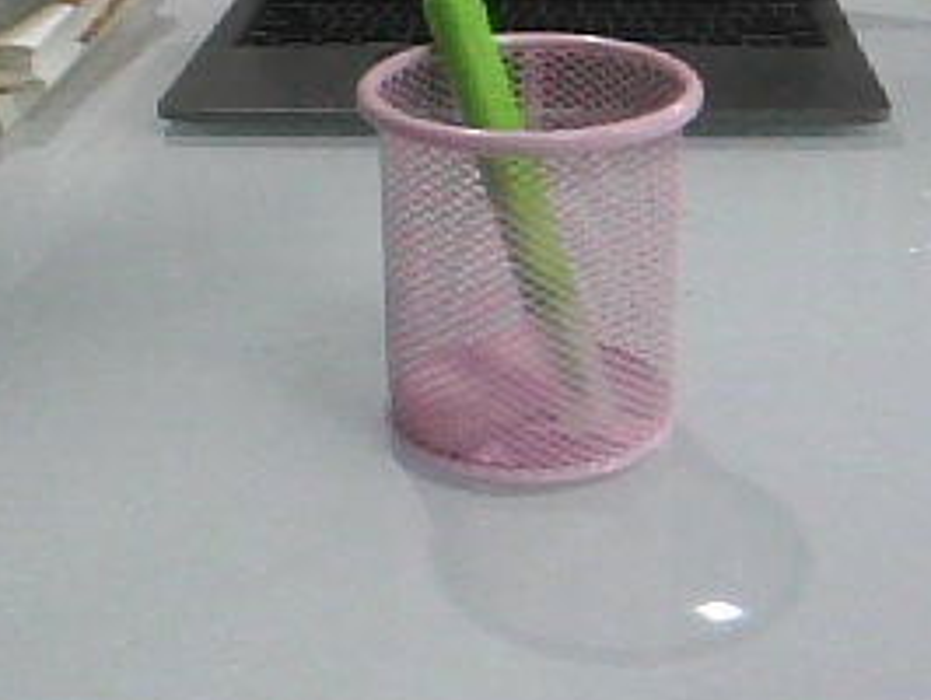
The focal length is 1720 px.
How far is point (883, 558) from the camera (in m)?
0.425
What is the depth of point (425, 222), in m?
0.433
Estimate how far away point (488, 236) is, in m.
0.425
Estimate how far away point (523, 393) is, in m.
0.439
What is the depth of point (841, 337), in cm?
54.1
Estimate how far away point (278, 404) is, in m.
0.505
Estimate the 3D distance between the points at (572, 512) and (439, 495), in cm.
3.6
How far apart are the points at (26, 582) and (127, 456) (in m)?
0.061
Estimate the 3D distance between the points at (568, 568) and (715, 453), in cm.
6.9
